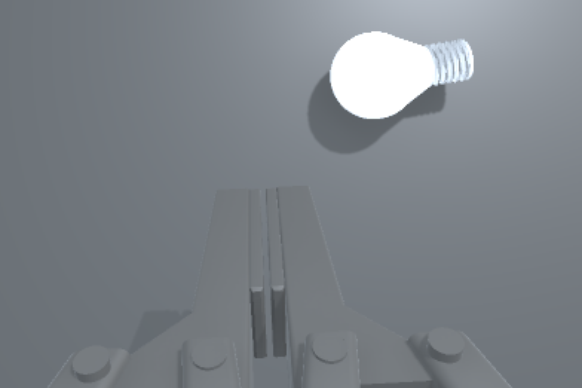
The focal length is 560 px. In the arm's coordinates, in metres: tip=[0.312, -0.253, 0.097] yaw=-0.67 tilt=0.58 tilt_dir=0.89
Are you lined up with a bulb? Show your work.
Bulb: at (394, 72)
Where the gripper would land: (262, 213)
Gap right in the picture ≈ 0.036 m
Gap up in the picture ≈ 0.035 m
Picture right, in the arm's axes = (cos(yaw), sin(yaw)) = (cos(-0.67), sin(-0.67)) = (0.784, -0.621)
Picture up, in the arm's axes = (-sin(yaw), cos(yaw)) = (0.621, 0.784)
Move = gap right × picture right + gap up × picture up = 0.036 × (0.784, -0.621) + 0.035 × (0.621, 0.784) = (0.050, 0.005) m
New position = tip + move = (0.312, -0.253) + (0.050, 0.005) = (0.362, -0.248) m
Length of the move = √(0.050² + 0.005²) = 0.050 m
Lined up (within 0.02 m)? 0.050 ≥ 0.02, so no
